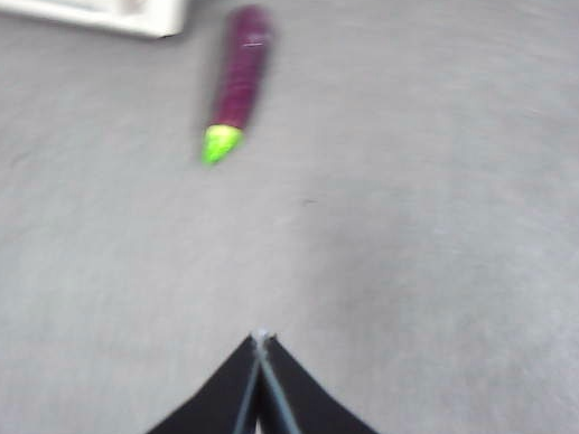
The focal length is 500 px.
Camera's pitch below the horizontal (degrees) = 60
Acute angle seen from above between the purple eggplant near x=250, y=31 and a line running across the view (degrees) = 83
